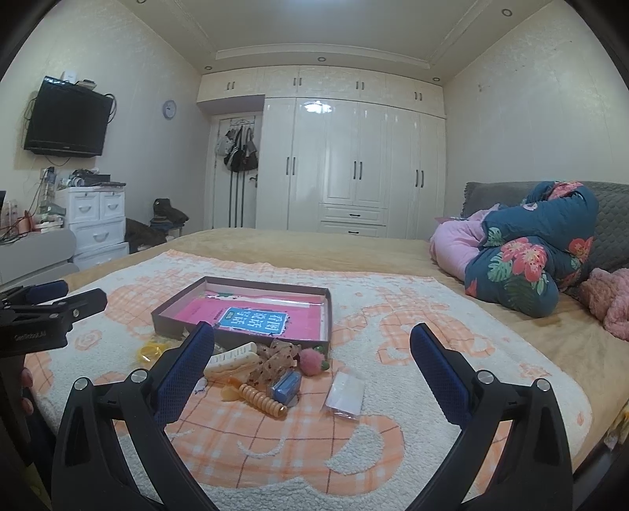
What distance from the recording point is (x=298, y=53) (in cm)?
214.1

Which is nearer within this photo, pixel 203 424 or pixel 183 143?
pixel 203 424

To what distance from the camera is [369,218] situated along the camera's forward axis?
282.3 cm

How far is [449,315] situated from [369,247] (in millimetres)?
943

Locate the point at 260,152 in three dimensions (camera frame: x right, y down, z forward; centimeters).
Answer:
(-63.3, -130.0, 270.8)

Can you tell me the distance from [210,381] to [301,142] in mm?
2867

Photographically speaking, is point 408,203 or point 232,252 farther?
point 408,203

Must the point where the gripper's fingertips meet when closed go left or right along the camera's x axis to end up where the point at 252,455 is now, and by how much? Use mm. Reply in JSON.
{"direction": "left", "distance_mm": 55}

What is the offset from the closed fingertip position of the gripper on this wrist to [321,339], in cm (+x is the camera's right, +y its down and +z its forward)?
(1.5, 10.0, 26.7)

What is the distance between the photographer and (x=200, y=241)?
1192 mm

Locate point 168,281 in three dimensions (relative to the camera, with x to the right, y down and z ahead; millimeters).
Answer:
(-391, 61, 572)

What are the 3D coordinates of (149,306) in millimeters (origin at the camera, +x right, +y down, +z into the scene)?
(-344, 102, 421)

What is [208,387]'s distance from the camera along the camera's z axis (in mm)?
246

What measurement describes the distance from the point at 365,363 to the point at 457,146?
298.1 cm

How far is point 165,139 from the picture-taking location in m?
2.128

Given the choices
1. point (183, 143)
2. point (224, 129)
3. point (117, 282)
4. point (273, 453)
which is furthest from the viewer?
point (224, 129)

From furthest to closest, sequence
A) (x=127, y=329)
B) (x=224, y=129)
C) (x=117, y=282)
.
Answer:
(x=224, y=129), (x=117, y=282), (x=127, y=329)

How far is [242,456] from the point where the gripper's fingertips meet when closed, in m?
0.158

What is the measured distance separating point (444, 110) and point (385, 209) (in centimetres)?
170.0

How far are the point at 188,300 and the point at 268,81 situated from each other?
311.9 cm

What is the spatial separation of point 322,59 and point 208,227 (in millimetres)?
2924

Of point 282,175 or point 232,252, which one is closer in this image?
point 232,252

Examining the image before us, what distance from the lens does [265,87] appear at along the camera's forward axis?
2.487 meters

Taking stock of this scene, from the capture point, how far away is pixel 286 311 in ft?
1.622

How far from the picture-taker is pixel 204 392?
0.236m

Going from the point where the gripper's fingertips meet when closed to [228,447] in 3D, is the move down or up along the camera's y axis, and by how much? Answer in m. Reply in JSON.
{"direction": "down", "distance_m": 0.139}

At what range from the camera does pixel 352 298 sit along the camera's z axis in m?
0.563
